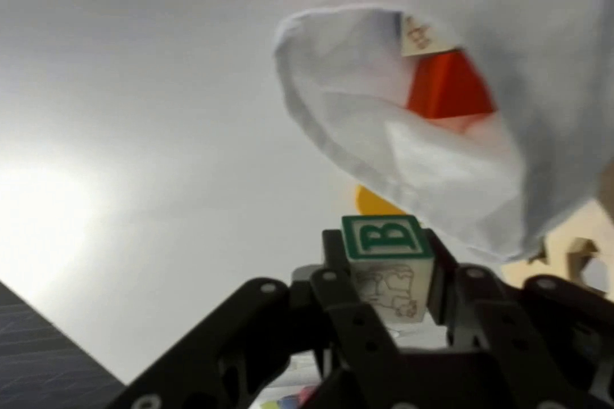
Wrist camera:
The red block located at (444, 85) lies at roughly twenty-two centimetres from the camera.
